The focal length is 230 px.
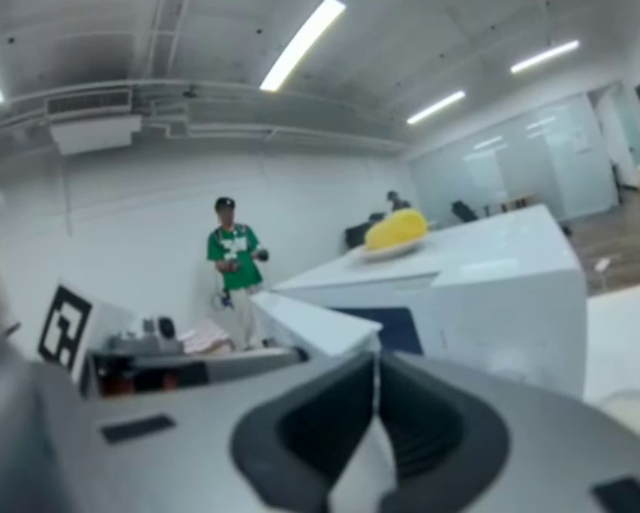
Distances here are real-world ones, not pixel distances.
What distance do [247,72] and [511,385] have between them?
12.994 feet

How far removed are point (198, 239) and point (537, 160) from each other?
232.70 inches

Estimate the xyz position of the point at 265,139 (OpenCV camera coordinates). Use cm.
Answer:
(-86.2, -169.8, 319.2)

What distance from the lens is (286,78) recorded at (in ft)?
10.569

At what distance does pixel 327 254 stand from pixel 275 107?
2.599 meters

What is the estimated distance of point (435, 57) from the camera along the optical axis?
9.935ft

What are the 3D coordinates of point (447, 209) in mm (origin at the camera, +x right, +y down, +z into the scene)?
(3018, -1127, 4813)

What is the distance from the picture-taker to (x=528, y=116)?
2800mm

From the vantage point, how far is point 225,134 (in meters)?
2.826

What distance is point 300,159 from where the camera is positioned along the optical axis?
386.7cm

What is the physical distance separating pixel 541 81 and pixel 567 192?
7.574ft

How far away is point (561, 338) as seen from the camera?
0.083 meters

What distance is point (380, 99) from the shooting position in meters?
4.456

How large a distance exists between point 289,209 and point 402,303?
3.564 meters

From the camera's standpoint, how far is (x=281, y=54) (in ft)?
5.547

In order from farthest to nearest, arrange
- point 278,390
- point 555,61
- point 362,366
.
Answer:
point 555,61 > point 362,366 > point 278,390

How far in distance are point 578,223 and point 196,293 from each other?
20.613 feet

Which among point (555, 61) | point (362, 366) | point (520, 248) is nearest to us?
point (362, 366)

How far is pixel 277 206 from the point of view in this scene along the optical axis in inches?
139.07

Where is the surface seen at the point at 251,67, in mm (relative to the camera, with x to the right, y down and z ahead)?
(-1098, -2594, 2684)

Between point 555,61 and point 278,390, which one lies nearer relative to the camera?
point 278,390

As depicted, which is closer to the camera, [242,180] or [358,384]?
[358,384]

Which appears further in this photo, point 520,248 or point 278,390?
point 520,248
